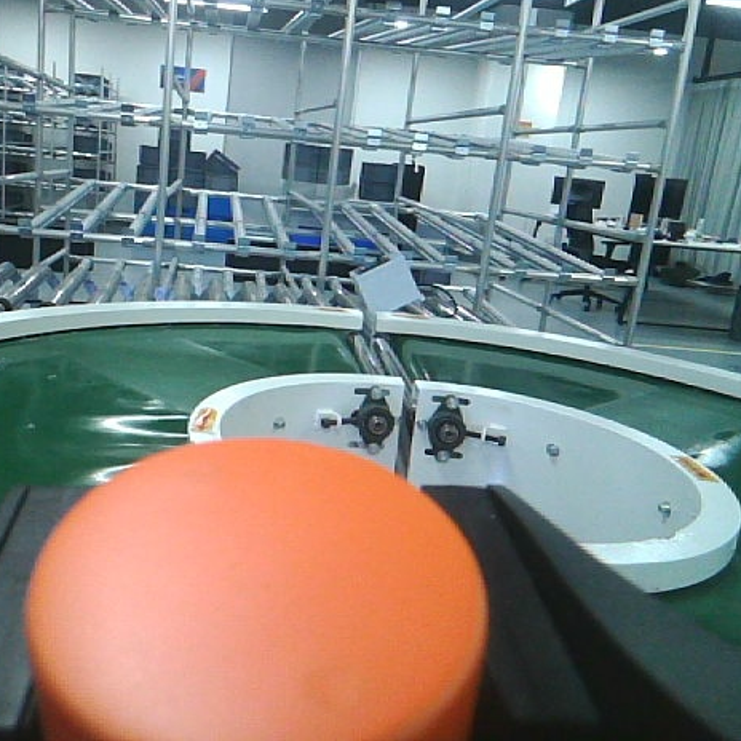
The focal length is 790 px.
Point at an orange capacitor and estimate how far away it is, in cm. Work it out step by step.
Pixel: (240, 590)
Opposite edges: (31, 590), (484, 590)
Size in the image = 484 - 31 = 453 px
True size: about 4.7 cm
Distance from the camera = focal length * true size / size in the image = 790 * 4.7 / 453 = 8.2 cm
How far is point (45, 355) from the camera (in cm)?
132.0
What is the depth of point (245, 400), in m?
1.07
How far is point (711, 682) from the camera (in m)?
0.07
